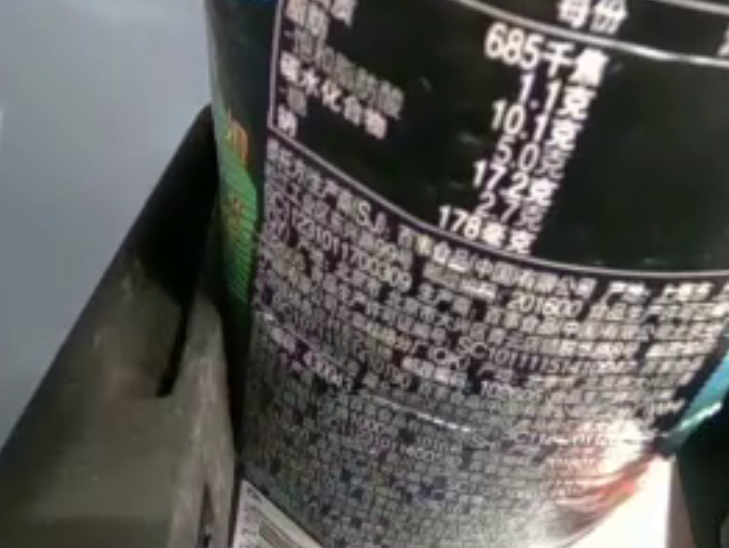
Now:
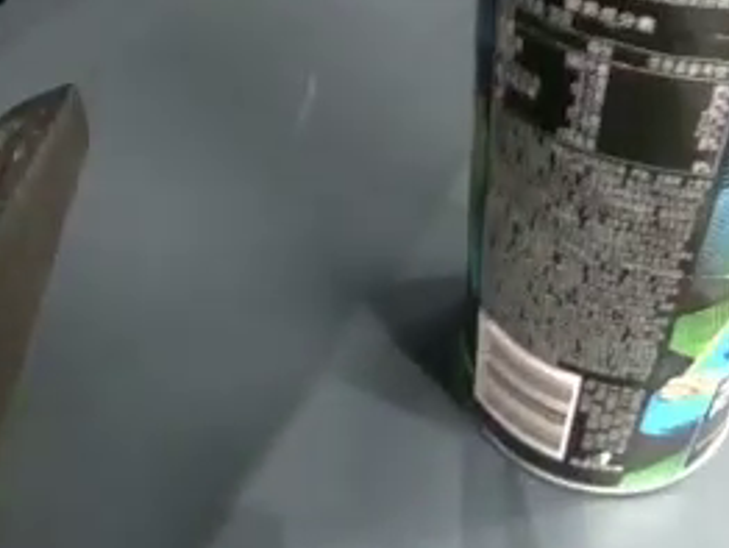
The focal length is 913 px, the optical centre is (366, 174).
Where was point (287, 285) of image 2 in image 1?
out of view
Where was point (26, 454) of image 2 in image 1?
out of view
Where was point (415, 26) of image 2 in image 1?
[135, 40]
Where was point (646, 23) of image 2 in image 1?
moved
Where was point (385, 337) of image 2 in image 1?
hidden
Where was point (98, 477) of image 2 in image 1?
out of view
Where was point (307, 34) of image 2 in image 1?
out of view
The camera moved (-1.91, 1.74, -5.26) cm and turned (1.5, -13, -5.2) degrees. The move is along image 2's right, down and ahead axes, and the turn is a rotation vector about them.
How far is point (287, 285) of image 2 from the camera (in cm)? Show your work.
In image 1: out of view, so can't triangulate
Estimated depth ≈ 23.8 cm
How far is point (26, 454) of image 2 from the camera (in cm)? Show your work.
In image 1: out of view, so can't triangulate
Estimated depth ≈ 20.4 cm
